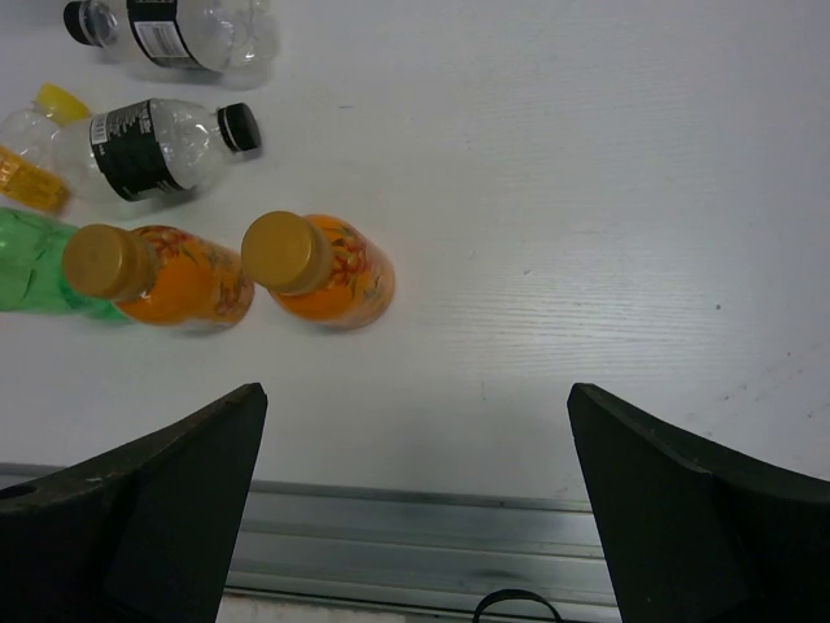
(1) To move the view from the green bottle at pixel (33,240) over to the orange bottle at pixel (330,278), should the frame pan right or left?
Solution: right
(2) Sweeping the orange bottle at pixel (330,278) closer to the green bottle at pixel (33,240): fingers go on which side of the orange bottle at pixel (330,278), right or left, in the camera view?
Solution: right
